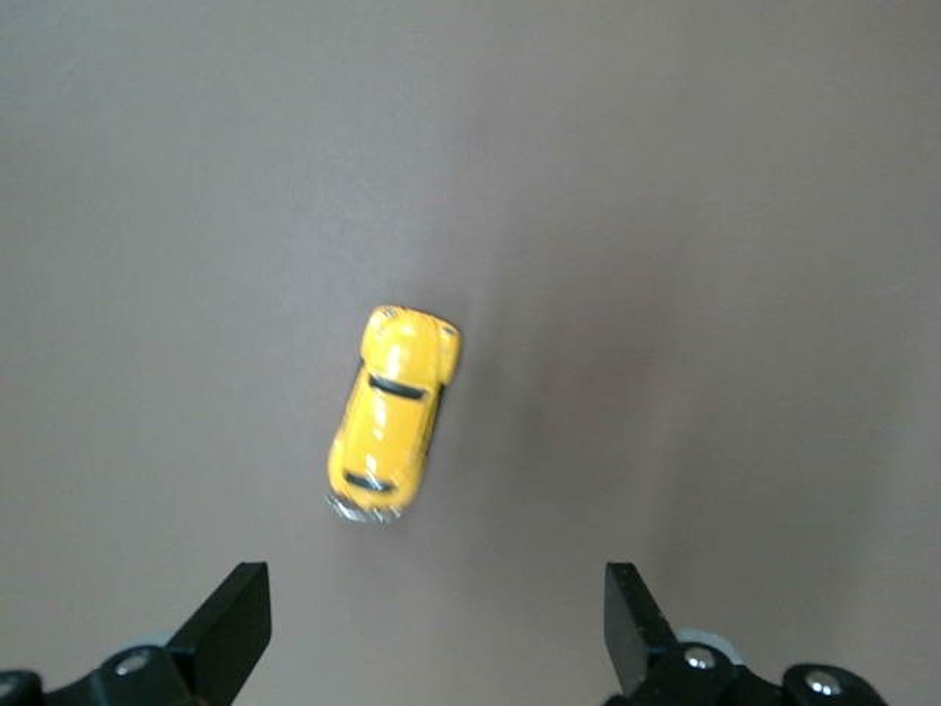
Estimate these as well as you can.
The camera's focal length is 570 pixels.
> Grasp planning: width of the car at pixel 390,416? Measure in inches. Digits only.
1.7
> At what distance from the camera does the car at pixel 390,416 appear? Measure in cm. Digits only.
27.7
